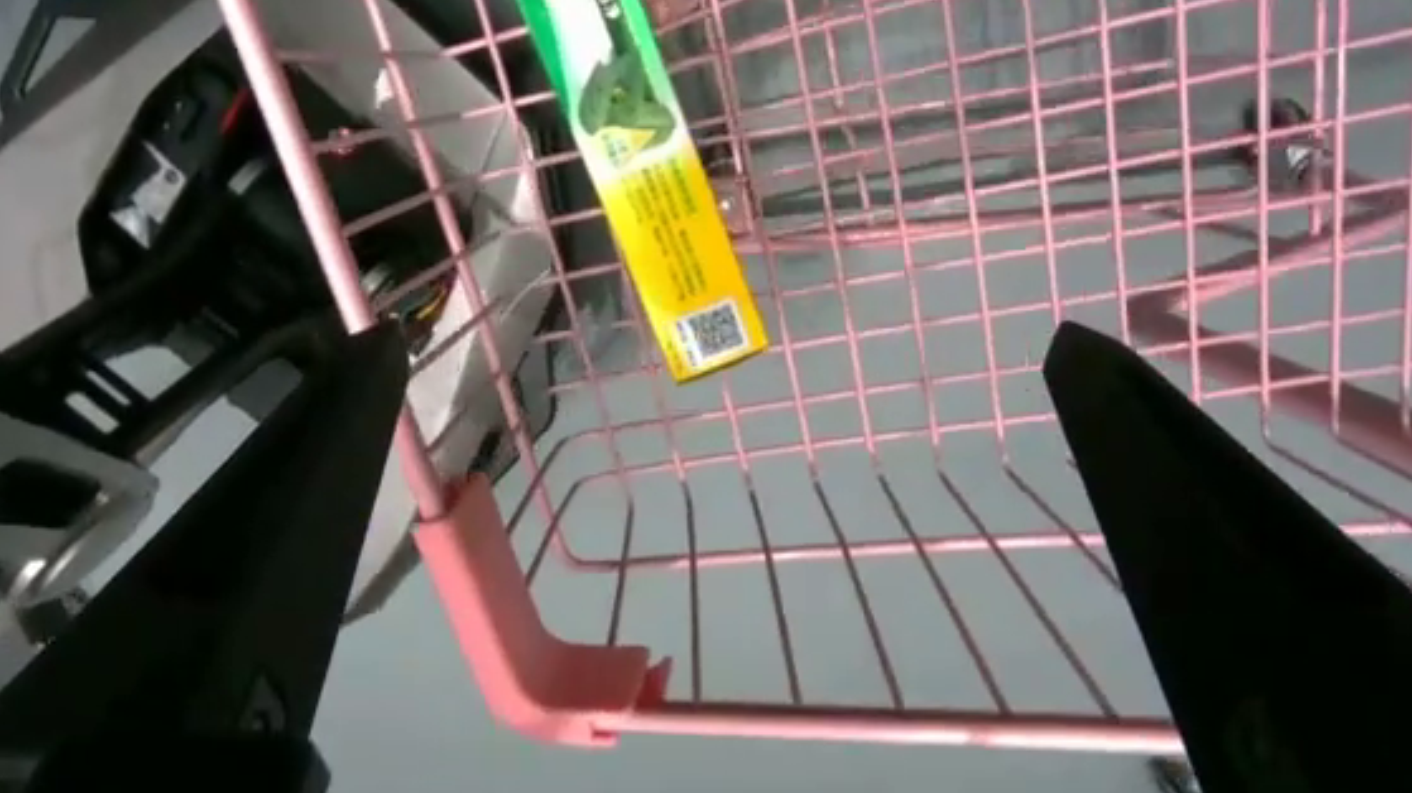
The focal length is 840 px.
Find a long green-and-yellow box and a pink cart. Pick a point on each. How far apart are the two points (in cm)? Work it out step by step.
Long green-and-yellow box: pixel (642, 165), depth ≈ 25.0 cm
Pink cart: pixel (516, 660), depth ≈ 24.1 cm
Gap across the image ≈ 15.0 cm
Depth gap = 25.0 - 24.1 = 0.9 cm
Total distance = √(gap across the image² + depth gap²) = √(15.0² + 0.9²) = 15.0 cm
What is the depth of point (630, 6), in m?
0.236
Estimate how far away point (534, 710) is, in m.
0.240
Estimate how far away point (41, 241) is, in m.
0.805
